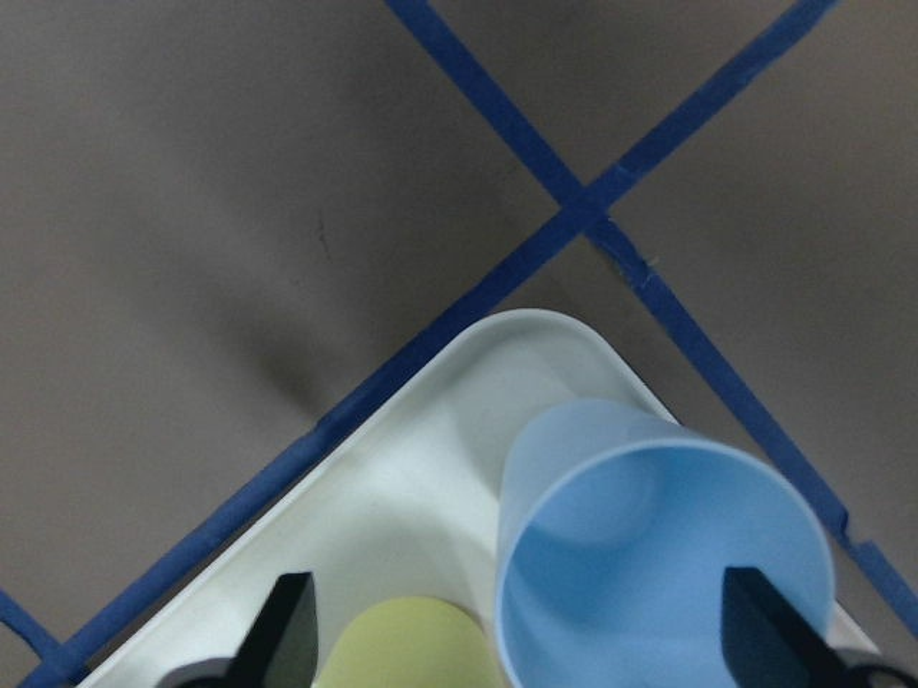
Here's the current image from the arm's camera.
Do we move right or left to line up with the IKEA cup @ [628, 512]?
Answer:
right
